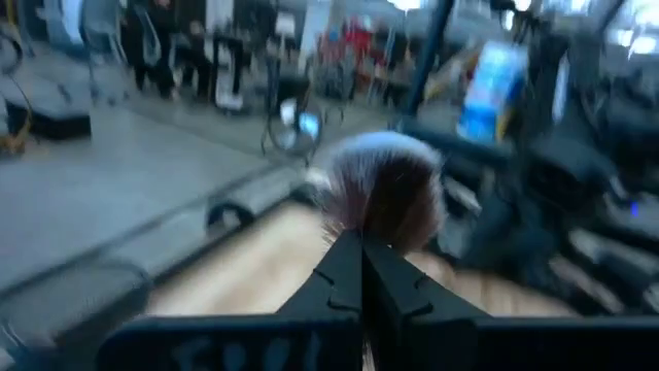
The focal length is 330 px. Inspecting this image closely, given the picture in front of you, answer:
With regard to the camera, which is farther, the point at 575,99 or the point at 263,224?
the point at 263,224

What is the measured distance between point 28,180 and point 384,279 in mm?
2647

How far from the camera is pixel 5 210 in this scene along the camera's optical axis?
1.704m

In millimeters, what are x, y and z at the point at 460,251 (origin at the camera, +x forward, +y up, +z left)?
(557, -106, -215)

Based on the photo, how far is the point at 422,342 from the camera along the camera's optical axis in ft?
0.179

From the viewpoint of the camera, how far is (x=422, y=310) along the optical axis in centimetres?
6.0

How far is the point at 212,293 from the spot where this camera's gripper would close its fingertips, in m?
0.337

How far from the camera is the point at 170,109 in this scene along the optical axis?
150.29 inches

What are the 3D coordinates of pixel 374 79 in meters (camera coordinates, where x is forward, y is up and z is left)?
(4.920, 1.605, -0.618)

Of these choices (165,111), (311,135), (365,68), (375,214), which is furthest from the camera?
(365,68)

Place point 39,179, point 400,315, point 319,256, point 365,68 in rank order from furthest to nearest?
point 365,68, point 39,179, point 319,256, point 400,315

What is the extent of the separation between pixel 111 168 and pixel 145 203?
0.548 metres

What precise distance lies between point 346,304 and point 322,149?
11.549 feet

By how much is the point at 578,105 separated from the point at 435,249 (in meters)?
0.294

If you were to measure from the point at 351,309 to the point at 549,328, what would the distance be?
0.106 ft

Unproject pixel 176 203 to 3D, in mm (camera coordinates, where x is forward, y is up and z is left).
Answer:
(2098, -94, 984)

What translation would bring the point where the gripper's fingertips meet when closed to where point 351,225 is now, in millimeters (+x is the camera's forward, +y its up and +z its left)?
(3, 7, 4)

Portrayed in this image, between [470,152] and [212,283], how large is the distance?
0.643 meters

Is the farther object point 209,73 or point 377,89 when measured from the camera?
point 377,89

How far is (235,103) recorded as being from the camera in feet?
13.061

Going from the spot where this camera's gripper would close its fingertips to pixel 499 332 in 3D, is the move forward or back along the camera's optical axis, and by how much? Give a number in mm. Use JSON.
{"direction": "back", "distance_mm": 73}

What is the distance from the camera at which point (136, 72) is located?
374.5cm

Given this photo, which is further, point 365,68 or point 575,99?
point 365,68

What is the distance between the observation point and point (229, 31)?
3.727m

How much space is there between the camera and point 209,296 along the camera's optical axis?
38.5cm

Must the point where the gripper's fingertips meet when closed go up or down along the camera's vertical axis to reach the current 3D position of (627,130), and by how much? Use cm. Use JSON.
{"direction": "up", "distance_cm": 6.8}

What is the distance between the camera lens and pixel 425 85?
2.961ft
